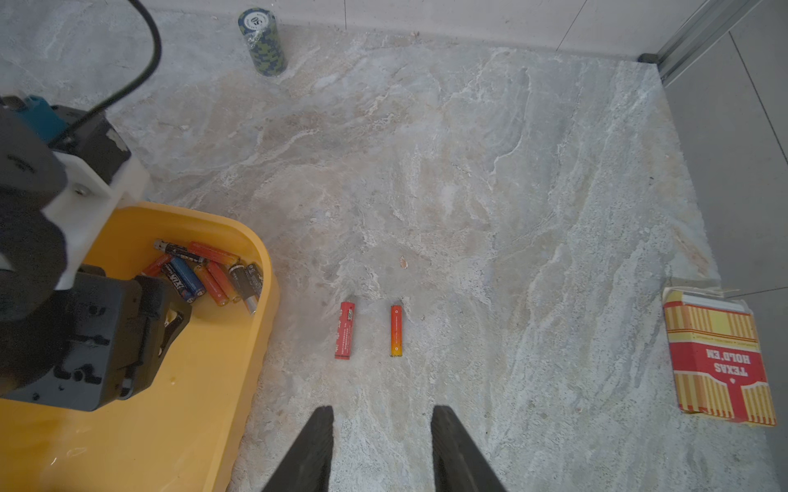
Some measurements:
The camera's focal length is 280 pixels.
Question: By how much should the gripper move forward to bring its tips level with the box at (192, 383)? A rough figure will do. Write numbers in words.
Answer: Eleven centimetres

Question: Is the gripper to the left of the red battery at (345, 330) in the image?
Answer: No

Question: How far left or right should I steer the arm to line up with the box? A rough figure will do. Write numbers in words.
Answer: Seventeen centimetres left

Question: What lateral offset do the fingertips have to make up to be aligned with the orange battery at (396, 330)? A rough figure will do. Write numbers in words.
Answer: One centimetre right

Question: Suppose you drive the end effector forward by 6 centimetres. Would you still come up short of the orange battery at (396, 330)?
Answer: Yes

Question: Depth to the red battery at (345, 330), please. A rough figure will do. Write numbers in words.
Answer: Twenty-five centimetres

